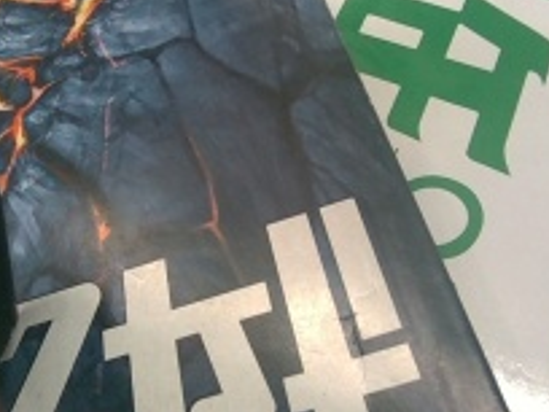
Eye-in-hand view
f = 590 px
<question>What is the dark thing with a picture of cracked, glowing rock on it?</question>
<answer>A printed cover, perhaps a comic or magazine</answer>
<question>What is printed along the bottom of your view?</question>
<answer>Large, pale Japanese-style lettering</answer>
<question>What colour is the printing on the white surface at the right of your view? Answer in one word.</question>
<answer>Green</answer>
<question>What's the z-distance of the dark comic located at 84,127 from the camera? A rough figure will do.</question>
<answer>Roughly 11cm.</answer>
